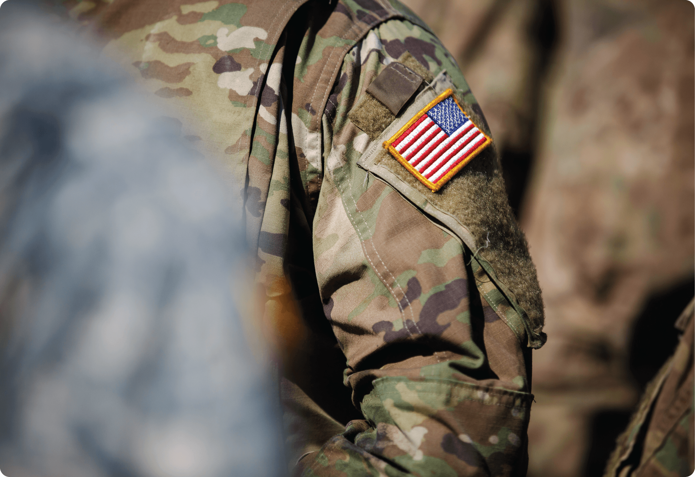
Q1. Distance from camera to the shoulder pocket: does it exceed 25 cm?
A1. yes

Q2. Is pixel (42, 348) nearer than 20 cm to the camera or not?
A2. no

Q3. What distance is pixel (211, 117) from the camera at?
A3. around 40.2 cm

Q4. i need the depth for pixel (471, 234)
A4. around 38.3 cm

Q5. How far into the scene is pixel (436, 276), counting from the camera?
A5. around 37.3 cm

